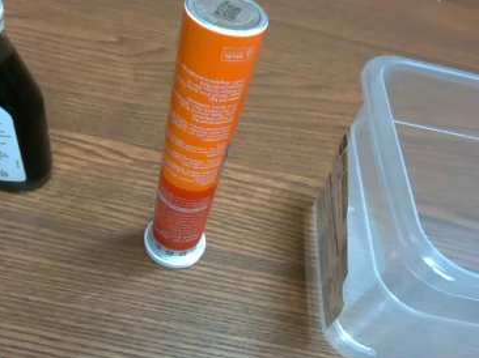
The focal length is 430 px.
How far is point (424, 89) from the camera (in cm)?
20.9
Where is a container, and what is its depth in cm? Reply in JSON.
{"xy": [470, 214], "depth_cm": 30.4}
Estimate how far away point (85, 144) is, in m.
0.276
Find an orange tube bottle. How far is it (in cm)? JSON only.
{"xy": [225, 24], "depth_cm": 12.9}
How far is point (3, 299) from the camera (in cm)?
20.7
